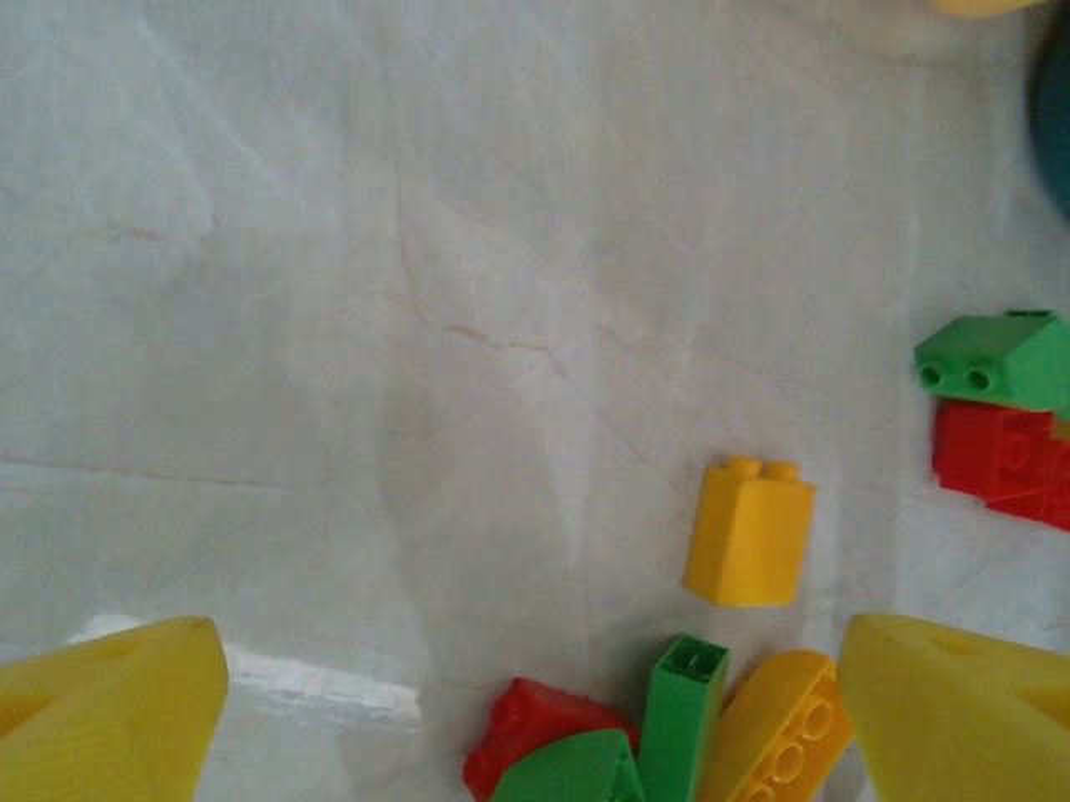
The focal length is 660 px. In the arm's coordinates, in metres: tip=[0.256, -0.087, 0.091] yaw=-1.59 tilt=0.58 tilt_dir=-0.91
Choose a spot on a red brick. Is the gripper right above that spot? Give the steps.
Red brick: pixel (535, 736)
Going straight down, the gripper lands at: (388, 521)
Gap right in the image ≈ 0.032 m
Gap up in the image ≈ -0.057 m
Image right, in the arm's axes = (cos(yaw), sin(yaw)) = (cos(-1.59), sin(-1.59)) = (-0.019, -1.000)
Image up, in the arm's axes = (-sin(yaw), cos(yaw)) = (1.000, -0.019)
Move = gap right × image right + gap up × image up = 0.032 × (-0.019, -1.000) + (-0.057) × (1.000, -0.019) = (-0.058, -0.031) m
New position = tip + move = (0.256, -0.087) + (-0.058, -0.031) = (0.198, -0.118) m
Length of the move = √((-0.058)² + (-0.031)²) = 0.066 m
Lined up (within 0.02 m)? 0.066 ≥ 0.02, so no
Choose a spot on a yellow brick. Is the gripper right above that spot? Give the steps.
Yellow brick: pixel (749, 532)
Going straight down, the gripper lands at: (388, 521)
Gap right in the image ≈ 0.100 m
Gap up in the image ≈ -0.013 m
Image right, in the arm's axes = (cos(yaw), sin(yaw)) = (cos(-1.59), sin(-1.59)) = (-0.019, -1.000)
Image up, in the arm's axes = (-sin(yaw), cos(yaw)) = (1.000, -0.019)
Move = gap right × image right + gap up × image up = 0.100 × (-0.019, -1.000) + (-0.013) × (1.000, -0.019) = (-0.015, -0.100) m
New position = tip + move = (0.256, -0.087) + (-0.015, -0.100) = (0.241, -0.187) m
Length of the move = √((-0.015)² + (-0.100)²) = 0.101 m
Lined up (within 0.02 m)? 0.101 ≥ 0.02, so no
